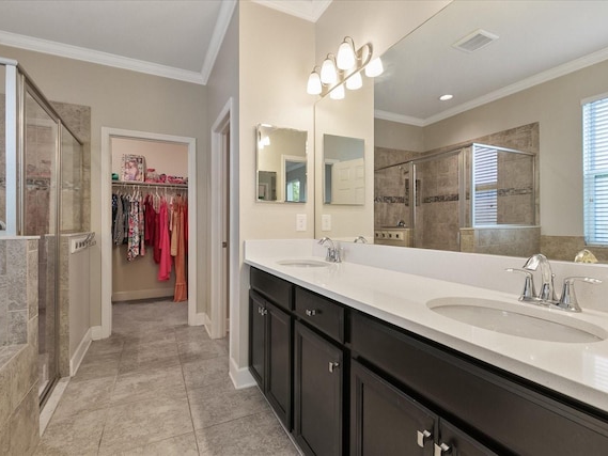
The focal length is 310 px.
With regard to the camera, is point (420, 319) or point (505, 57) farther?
point (505, 57)

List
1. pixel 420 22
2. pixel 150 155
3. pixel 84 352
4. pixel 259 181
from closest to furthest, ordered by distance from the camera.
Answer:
pixel 420 22 < pixel 259 181 < pixel 84 352 < pixel 150 155

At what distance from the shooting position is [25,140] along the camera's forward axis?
1.68 metres

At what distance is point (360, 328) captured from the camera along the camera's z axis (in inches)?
39.6

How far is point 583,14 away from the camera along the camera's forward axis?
0.95 meters

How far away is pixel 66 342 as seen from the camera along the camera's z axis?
87.6 inches

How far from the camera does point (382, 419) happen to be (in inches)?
35.5

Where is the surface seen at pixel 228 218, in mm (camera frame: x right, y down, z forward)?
(-783, -98, 3157)

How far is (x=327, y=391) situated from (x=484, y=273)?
0.76 m

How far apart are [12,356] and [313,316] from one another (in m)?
1.36

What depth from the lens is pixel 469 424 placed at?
662mm

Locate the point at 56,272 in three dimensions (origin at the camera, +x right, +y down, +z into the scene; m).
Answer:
(-1.75, 0.32, 2.16)

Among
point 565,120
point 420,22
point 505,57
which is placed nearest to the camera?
point 565,120

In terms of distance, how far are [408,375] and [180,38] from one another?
10.6ft

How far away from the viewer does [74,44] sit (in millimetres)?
2854

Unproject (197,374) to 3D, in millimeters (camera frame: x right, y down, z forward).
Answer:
(-806, 1107, 2304)

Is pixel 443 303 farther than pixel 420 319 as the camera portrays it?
Yes

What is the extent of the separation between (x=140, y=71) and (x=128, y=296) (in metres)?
3.02

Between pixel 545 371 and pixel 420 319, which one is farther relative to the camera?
pixel 420 319

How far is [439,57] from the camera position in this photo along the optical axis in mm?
1470

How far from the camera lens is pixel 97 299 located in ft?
9.91

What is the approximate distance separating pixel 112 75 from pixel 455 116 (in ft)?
10.8

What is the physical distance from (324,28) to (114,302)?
14.1 feet
